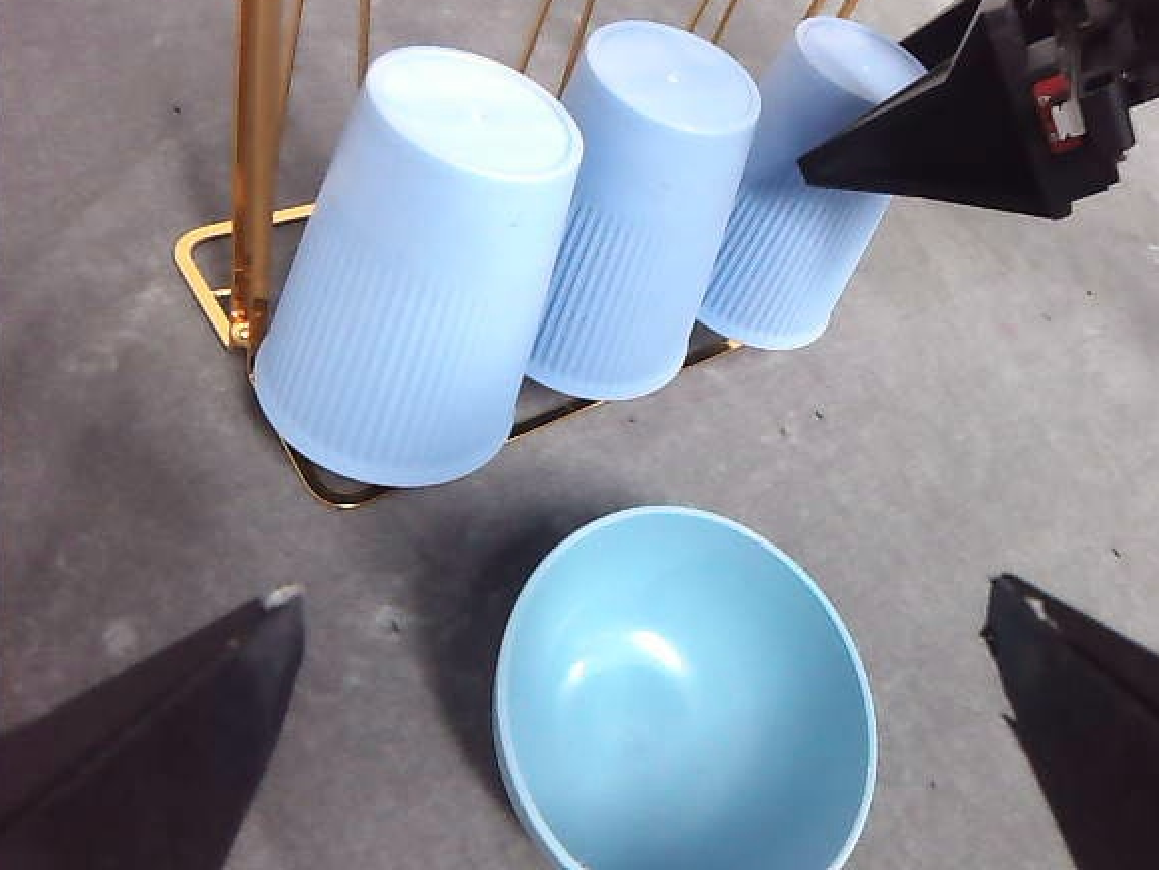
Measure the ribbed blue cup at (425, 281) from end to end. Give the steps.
True span ≈ 12.6 cm
Edge pixels: (351, 477), (507, 68)
Apparent span = √((507 - 351)² + (477 - 68)²) = 438 px
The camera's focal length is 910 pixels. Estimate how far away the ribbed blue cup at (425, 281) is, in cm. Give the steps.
Depth = focal length × true span / apparent span = 910 × 12.6 / 438 = 26.2 cm
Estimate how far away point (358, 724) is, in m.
0.284
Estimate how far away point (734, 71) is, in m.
0.287
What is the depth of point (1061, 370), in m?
0.515
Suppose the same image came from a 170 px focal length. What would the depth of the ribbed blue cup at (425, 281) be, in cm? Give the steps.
Depth = focal length × true span / apparent span = 170 × 12.6 / 438 = 4.9 cm
